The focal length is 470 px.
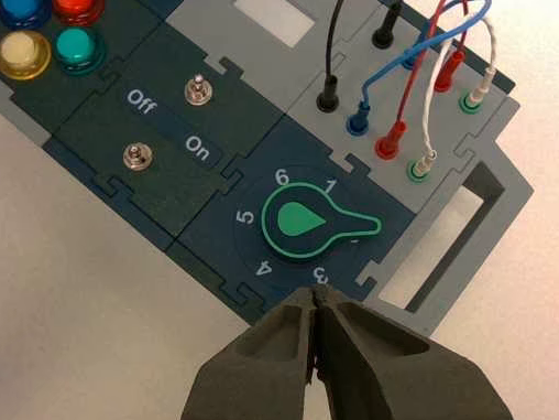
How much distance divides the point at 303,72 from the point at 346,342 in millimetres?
224

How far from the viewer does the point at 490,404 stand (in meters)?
0.07

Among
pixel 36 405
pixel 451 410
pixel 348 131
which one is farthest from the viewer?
pixel 36 405

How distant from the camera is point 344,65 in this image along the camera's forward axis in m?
0.29

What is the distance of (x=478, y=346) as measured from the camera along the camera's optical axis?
1.122 feet

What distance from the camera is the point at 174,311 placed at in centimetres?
34.4

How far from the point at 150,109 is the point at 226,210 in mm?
78

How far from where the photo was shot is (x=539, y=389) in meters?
0.34

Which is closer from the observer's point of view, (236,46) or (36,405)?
(236,46)

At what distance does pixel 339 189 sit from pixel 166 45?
0.14 metres

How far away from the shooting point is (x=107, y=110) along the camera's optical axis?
0.28m

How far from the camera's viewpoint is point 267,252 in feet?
0.87

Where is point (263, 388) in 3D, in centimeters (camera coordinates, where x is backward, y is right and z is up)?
(-7.6, -0.3, -2.9)

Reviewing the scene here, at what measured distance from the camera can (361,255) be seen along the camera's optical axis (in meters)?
0.27

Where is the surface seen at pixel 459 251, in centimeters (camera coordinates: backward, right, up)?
(-27.4, 10.6, -2.5)

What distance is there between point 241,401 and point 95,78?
0.27m

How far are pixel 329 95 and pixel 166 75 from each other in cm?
10.0

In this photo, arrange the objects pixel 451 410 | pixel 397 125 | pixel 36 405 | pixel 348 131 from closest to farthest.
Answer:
pixel 451 410, pixel 397 125, pixel 348 131, pixel 36 405

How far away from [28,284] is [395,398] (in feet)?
1.13

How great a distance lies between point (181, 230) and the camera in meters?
0.27

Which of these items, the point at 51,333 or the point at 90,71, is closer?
the point at 90,71

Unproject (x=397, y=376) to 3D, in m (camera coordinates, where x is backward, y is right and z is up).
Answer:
(-0.080, 0.020, -0.029)

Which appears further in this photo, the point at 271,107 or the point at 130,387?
the point at 130,387
